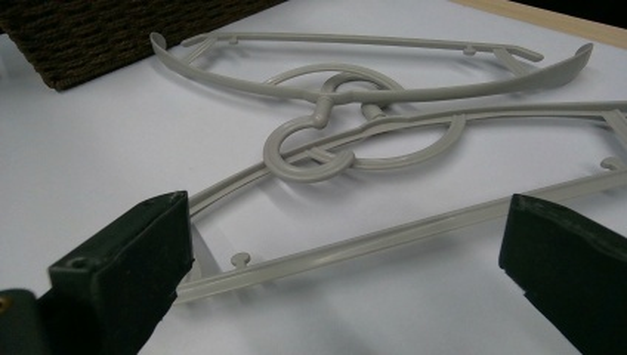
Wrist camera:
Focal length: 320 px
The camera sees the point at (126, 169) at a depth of 251mm.
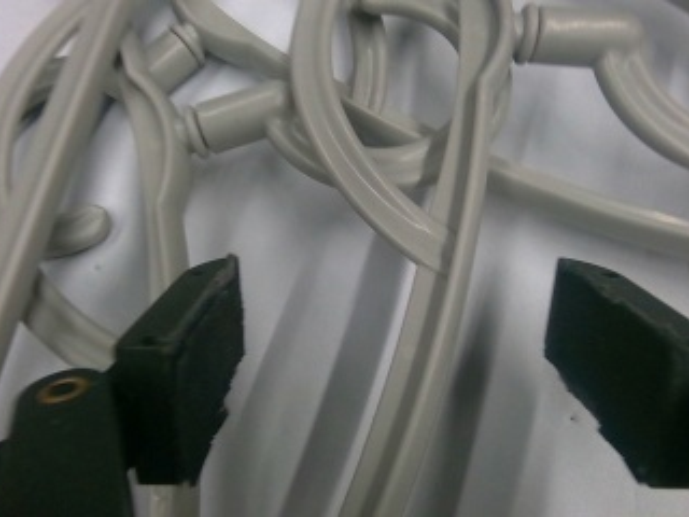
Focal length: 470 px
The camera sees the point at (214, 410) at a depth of 76mm.
